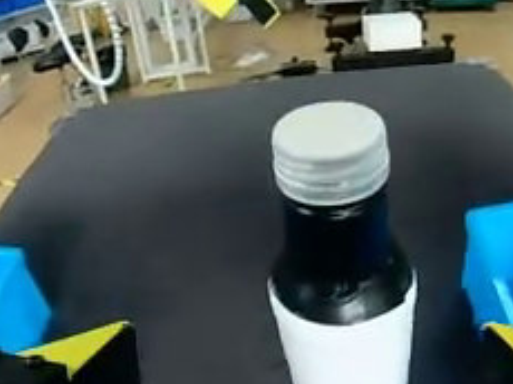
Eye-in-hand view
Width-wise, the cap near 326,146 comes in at 38mm.
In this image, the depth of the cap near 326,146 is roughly 152mm.
